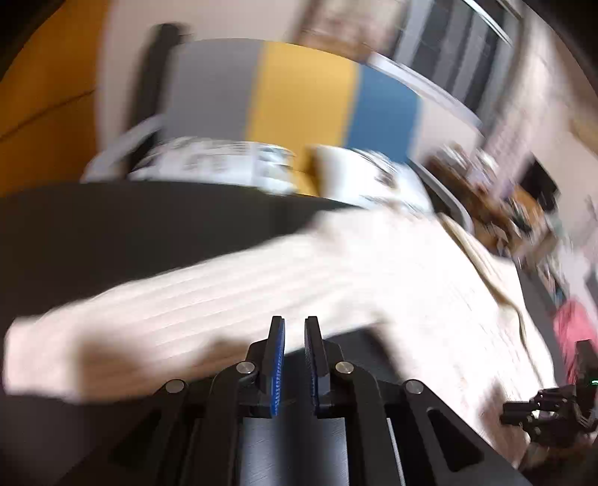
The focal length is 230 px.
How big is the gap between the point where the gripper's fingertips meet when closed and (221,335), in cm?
7.6

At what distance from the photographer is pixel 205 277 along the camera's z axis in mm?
210

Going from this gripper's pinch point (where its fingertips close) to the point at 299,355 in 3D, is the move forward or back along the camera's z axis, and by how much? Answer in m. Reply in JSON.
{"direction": "forward", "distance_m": 0.044}

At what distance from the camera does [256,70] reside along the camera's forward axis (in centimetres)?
64.5

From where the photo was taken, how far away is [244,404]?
0.210 ft

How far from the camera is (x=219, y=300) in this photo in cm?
19.5

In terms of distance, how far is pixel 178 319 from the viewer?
0.562 feet

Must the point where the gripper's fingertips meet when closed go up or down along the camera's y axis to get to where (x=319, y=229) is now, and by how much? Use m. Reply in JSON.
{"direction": "up", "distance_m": 0.075}

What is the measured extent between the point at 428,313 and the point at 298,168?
830 mm

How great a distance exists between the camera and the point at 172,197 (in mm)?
311

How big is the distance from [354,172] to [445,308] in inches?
24.97

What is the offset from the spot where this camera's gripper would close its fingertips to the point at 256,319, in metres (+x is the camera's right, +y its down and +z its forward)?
(-0.032, 0.016, 0.059)

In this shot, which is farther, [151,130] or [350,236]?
[151,130]

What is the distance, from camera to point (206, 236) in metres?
0.272

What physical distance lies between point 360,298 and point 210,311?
149 mm

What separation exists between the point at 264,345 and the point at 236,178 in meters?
0.604

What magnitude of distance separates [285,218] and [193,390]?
0.286m

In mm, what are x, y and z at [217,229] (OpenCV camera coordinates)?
(-99, -40, 284)

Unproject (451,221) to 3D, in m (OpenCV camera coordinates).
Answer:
(0.363, -0.091, 0.436)

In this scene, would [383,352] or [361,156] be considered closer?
[383,352]

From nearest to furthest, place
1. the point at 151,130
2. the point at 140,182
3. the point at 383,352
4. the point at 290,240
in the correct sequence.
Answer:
the point at 383,352
the point at 290,240
the point at 140,182
the point at 151,130

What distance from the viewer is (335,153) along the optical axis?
2.644 feet

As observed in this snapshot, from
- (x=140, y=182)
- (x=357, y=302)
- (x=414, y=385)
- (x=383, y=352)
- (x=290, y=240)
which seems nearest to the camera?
(x=414, y=385)

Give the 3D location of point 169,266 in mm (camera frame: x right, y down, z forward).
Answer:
(-138, 7, 228)

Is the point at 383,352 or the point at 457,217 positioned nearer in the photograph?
the point at 383,352

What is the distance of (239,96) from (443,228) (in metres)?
0.826

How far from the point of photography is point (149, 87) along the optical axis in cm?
63.2
